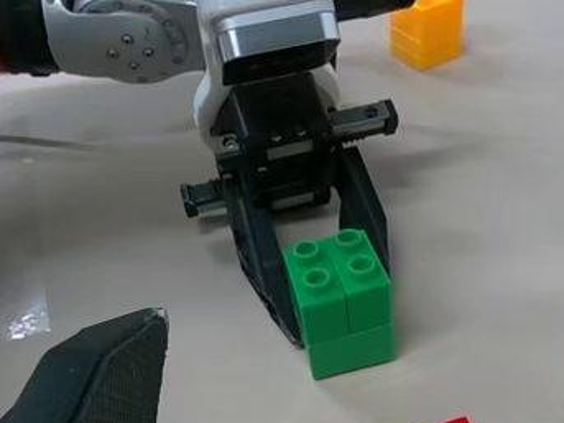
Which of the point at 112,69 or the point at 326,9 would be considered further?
the point at 112,69

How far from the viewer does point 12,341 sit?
29.3 centimetres

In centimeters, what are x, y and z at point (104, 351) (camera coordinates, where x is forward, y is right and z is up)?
(7.8, -2.1, -1.7)

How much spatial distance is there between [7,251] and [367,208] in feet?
0.591

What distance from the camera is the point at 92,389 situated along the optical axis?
7.1 centimetres

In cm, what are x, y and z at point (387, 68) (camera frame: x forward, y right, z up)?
(39.0, 6.3, 8.5)

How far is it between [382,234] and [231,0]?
0.104m

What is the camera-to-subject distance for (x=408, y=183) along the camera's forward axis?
311mm

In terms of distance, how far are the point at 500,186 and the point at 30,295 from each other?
22.3cm

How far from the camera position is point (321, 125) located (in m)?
0.267

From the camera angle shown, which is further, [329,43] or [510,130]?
[510,130]

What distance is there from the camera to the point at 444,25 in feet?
1.230

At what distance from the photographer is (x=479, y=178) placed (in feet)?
1.002

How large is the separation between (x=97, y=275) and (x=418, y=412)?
0.160 metres

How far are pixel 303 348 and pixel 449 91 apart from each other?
7.33 inches

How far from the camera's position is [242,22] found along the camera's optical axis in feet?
0.755

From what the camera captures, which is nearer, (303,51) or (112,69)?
(303,51)

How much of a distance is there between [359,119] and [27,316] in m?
0.173

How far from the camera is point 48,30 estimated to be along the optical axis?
11.69 inches

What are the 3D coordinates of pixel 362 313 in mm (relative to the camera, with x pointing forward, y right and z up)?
(219, 28, -35)

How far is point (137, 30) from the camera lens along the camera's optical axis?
0.971 ft
